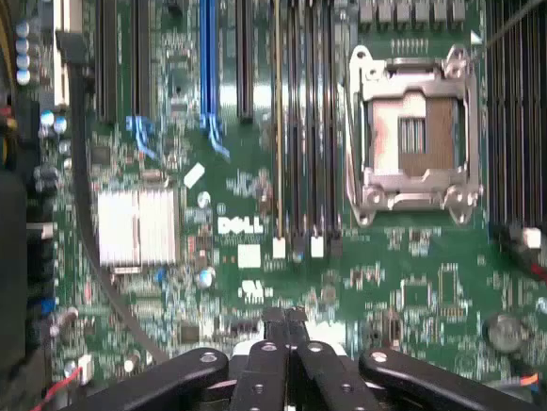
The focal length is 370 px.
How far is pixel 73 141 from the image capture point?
0.668ft

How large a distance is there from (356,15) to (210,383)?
0.210m

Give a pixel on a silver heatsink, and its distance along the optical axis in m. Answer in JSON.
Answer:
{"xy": [136, 228], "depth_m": 0.215}

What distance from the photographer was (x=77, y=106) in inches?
7.94

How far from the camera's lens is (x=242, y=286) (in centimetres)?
21.8

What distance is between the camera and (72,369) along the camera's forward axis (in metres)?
0.217

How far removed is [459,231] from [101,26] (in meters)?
0.241

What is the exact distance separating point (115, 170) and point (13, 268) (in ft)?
0.241

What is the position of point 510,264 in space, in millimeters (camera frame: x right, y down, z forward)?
(138, 34, 216)

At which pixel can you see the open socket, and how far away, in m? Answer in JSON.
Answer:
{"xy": [413, 138], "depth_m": 0.213}

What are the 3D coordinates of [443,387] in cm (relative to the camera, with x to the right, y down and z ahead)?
(4.0, 4.3, 8.7)

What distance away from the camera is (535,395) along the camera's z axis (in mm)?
215

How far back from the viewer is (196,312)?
218mm

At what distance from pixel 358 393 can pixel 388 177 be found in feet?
0.496

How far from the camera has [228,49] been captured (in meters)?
0.218

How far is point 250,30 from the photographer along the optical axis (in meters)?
0.214
